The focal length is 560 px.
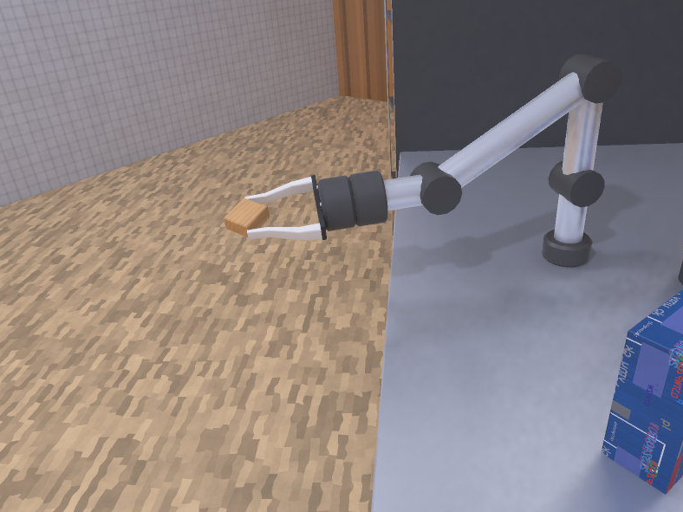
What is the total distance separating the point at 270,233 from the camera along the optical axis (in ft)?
2.309

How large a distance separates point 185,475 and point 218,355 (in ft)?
1.426

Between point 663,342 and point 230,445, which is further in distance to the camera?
point 230,445

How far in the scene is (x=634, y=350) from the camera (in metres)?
0.475

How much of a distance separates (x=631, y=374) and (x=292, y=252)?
5.890ft

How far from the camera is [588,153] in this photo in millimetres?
771

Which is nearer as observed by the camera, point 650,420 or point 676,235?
point 650,420

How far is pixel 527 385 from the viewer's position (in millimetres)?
635

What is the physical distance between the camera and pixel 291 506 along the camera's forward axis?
1213 mm

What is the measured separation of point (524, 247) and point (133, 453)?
1062mm

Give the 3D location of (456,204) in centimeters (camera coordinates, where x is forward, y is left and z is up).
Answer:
(72.7, -15.0, 6.8)

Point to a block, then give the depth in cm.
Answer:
[246,217], 71.4 cm

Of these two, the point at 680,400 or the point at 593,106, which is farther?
the point at 593,106

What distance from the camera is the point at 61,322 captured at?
1905 millimetres

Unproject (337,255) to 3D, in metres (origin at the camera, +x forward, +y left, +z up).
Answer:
(2.175, 0.015, 0.004)

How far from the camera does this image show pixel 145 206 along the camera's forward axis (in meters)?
2.746

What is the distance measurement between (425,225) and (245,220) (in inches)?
15.84

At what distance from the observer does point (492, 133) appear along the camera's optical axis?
72.6 centimetres
